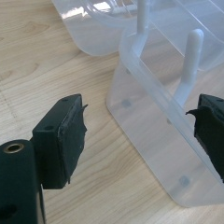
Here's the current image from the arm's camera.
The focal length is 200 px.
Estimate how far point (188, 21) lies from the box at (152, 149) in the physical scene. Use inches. Straight line: 5.1 in.
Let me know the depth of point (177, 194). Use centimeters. 21.0 cm, roughly.
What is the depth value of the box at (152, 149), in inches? About 8.4 in.
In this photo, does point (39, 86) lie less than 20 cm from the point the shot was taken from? No
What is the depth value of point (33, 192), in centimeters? Maybe 5.5 cm.
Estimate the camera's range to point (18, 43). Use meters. About 0.283 m.
